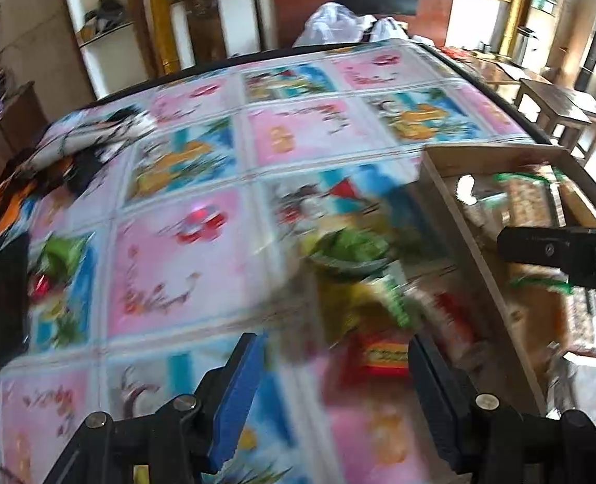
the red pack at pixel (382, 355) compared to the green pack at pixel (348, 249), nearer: the red pack
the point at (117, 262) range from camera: 25.6cm
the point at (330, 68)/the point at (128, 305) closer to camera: the point at (128, 305)
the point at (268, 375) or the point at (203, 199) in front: the point at (268, 375)
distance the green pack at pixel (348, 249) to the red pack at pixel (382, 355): 7.2cm
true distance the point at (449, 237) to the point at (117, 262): 28.6cm
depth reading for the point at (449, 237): 23.7cm
